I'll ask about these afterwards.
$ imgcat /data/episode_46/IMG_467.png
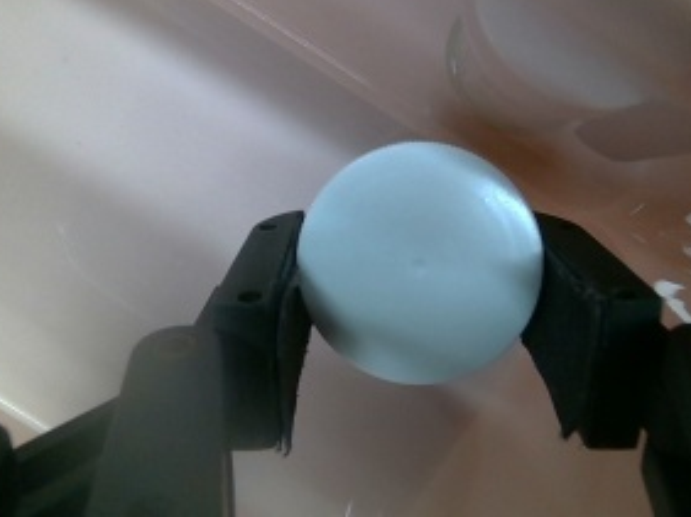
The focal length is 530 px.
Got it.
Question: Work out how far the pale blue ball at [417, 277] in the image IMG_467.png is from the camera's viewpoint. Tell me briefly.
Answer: I'd estimate 8.5 cm.

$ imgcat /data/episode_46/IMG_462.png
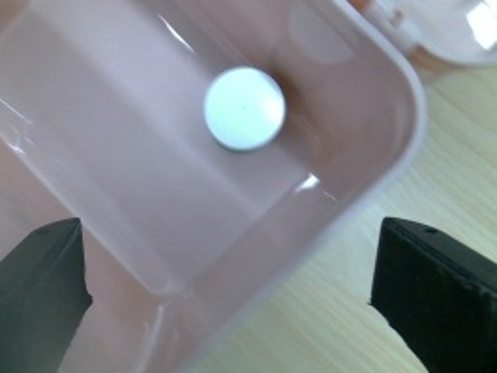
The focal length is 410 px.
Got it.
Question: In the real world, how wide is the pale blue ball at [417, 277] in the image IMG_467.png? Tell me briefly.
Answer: Something like 3.9 cm.

